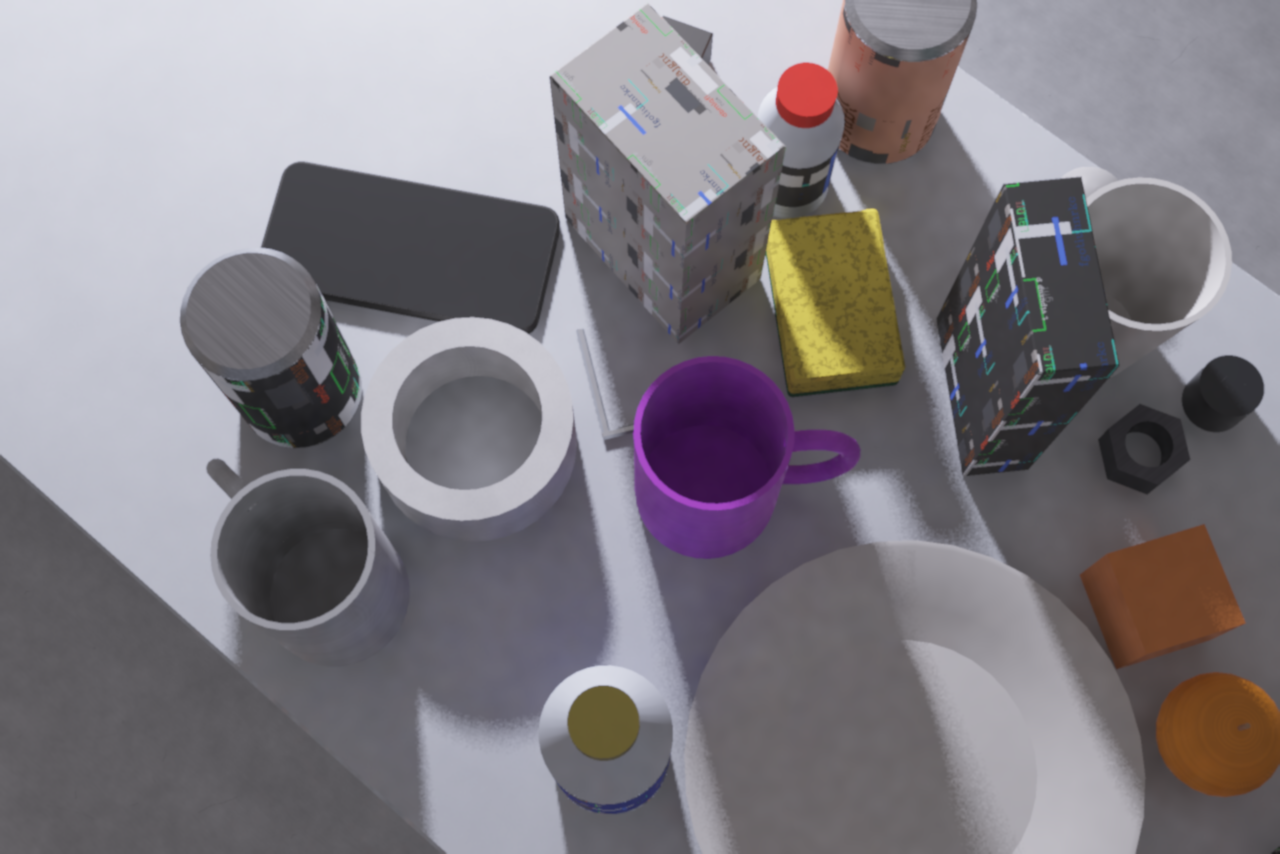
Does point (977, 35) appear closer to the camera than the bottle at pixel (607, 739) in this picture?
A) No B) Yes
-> A)
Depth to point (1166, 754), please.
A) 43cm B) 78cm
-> B)
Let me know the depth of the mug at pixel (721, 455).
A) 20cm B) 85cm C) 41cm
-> B)
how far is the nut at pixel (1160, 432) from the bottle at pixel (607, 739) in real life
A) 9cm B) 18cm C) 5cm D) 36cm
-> D)
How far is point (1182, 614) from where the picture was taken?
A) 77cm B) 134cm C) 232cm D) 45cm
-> A)
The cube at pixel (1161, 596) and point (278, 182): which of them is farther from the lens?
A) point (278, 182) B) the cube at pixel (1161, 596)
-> A)
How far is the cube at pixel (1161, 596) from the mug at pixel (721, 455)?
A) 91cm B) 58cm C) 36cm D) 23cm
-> D)
